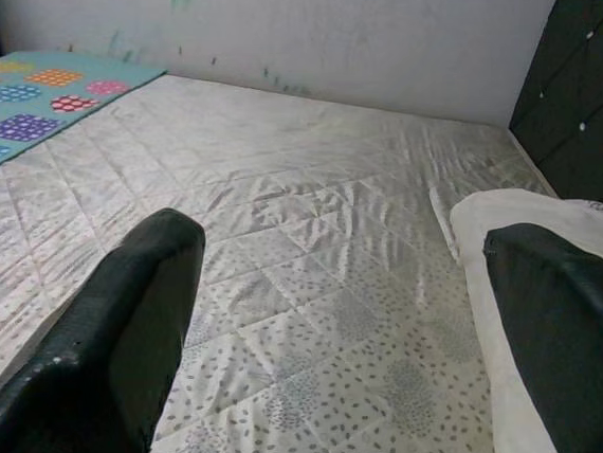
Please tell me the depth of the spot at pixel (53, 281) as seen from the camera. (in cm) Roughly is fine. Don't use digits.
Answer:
sixty-four centimetres
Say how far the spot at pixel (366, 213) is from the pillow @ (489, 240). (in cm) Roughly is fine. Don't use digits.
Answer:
seventy-nine centimetres
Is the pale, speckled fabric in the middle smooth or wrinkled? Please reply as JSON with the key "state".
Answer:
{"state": "wrinkled"}
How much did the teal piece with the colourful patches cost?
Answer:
I can't tell what it cost from a photo.
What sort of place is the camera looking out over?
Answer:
A bed against a wall
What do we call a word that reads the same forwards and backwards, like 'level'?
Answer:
A word that reads the same both ways is called a palindrome.
